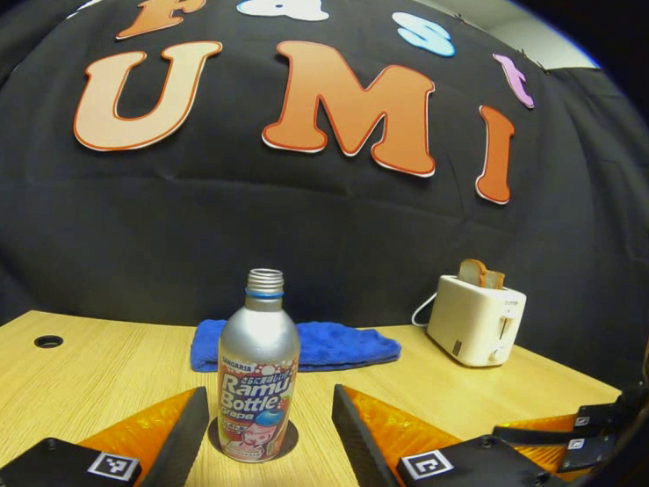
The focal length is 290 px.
<question>pixel (467, 205) further from lens than pixel (214, 462)</question>
<answer>Yes.</answer>
<question>For this photo, is pixel (164, 90) or pixel (110, 414) closer to the camera?</question>
<answer>Pixel (110, 414).</answer>
<question>Give an estimate of the distance between pixel (110, 414) and pixel (462, 185). Roughly is fine.</question>
<answer>0.80 m.</answer>
<question>What's the camera depth reading for pixel (499, 207)? Roughly is fine.</question>
<answer>0.63 m.</answer>
<question>How distant is pixel (214, 462) from pixel (164, 90)? Roughly is fine.</question>
<answer>0.63 m.</answer>
<question>How far into the scene is pixel (89, 311), counting from the camera? Roughly is fine.</question>
<answer>0.38 m.</answer>
<question>How far is pixel (499, 207) to pixel (89, 311)? Roughly is fine.</question>
<answer>0.98 m.</answer>
<question>What's the camera depth reading for pixel (462, 185)? Roughly is fine.</question>
<answer>0.62 m.</answer>
